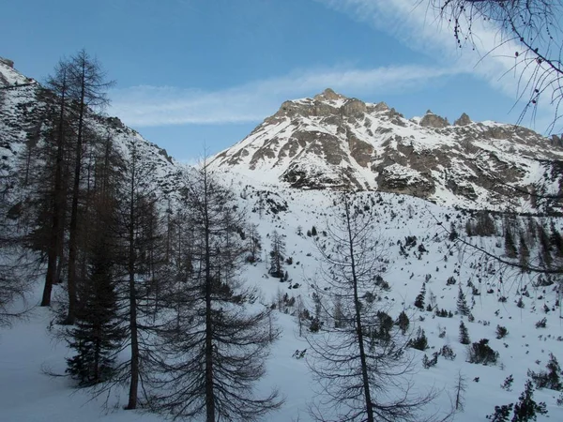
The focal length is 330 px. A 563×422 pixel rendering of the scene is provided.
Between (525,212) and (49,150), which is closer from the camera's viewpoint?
(525,212)

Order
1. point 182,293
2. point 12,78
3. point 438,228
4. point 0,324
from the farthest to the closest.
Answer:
point 12,78 > point 0,324 > point 182,293 > point 438,228

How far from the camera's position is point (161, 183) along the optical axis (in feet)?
155

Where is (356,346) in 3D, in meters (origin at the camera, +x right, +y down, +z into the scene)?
(1.83, 3.33, 8.20)

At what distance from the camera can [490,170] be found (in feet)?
9.66

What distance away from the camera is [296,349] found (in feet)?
65.2

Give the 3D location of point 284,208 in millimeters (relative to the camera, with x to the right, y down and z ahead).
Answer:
(574, -410, 58312)

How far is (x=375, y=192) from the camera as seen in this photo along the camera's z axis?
70188 millimetres

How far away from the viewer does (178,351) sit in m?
8.60

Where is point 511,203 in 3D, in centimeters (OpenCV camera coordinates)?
(196, -6, 283)

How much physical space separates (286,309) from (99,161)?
18461mm

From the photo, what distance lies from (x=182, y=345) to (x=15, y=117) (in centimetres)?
5102

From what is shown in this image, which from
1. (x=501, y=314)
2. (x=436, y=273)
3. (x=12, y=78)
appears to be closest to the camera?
(x=501, y=314)

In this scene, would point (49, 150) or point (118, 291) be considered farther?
point (49, 150)

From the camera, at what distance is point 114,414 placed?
9406 mm

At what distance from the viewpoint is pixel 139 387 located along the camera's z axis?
1209 centimetres

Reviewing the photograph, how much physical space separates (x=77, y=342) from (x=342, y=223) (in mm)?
9761

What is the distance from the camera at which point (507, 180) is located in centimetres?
310

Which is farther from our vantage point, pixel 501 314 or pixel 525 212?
pixel 501 314

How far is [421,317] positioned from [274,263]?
16119 millimetres

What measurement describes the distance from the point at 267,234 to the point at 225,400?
120ft

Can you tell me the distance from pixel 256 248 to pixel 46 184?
27.1m

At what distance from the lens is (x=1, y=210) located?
979cm
